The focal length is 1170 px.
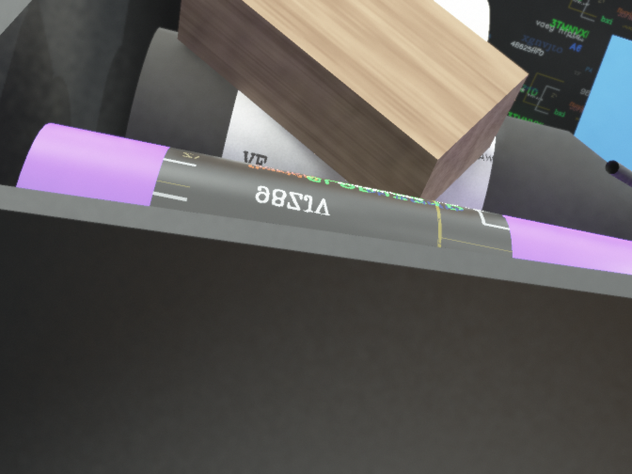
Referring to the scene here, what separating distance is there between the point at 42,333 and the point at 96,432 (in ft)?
0.112

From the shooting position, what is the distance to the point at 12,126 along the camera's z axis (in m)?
0.437

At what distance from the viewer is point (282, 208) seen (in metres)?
0.369

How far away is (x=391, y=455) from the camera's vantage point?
328mm

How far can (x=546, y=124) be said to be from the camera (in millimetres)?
794

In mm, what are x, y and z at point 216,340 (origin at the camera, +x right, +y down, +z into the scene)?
(-26, 28, 313)

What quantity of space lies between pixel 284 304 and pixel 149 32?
1.522 ft

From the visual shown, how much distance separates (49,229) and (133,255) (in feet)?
0.072

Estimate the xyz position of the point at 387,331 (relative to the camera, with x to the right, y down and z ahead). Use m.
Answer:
(0.019, 0.025, 0.309)

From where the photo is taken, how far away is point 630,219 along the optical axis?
507 millimetres

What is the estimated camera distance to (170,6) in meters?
0.819

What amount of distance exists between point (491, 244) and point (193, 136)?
15.7 cm

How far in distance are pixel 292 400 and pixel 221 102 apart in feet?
0.634

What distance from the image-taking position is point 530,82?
0.777 m

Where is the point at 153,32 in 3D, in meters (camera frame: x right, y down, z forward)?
(-0.104, -0.131, 0.757)

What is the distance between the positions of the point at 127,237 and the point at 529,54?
1.695 ft

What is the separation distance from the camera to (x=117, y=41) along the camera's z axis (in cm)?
62.9

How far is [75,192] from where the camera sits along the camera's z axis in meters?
0.360
